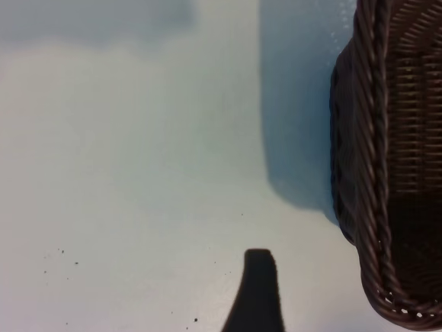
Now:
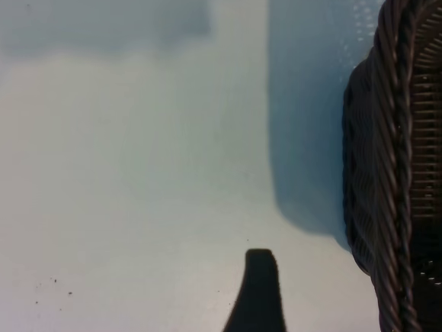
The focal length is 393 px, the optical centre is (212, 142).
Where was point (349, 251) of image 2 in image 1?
[337, 224]
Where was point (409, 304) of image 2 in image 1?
[388, 261]
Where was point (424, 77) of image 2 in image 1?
[406, 61]
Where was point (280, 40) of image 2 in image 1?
[271, 27]
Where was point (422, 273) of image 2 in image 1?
[405, 244]
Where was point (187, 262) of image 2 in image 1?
[185, 235]
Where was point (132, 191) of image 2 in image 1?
[133, 169]
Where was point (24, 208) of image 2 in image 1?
[32, 184]
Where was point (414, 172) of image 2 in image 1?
[397, 150]
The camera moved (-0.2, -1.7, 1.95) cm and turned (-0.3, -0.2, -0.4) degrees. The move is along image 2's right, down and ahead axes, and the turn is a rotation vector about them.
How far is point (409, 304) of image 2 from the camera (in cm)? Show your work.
In image 1: (388, 261)
Lens distortion: small
With the camera's turn undone = (388, 261) rotated by (0.3, 0.2, 0.4) degrees = (389, 260)
Disparity in y = 260 - 304 = -44 px
Pixels from centre = 260 - 142 = 118 px
Depth = (focal length · move down - pixels from centre · move ahead) / disparity = (393 · (-1.7) - 118 · 1.95) / (-44) = (-668.1 - 230.1) / (-44) = -898.2 / (-44) = 20.4 cm
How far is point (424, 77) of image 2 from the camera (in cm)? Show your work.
In image 1: (406, 61)
Lens distortion: small
With the camera's turn undone = (406, 61) rotated by (0.3, 0.2, 0.4) degrees = (408, 60)
Disparity in y = 60 - 77 = -17 px
Pixels from centre = 60 - 142 = -82 px
Depth = (focal length · move down - pixels from centre · move ahead) / disparity = (393 · (-1.7) - (-82) · 1.95) / (-17) = (-668.1 - (-159.9)) / (-17) = -508.2 / (-17) = 29.9 cm
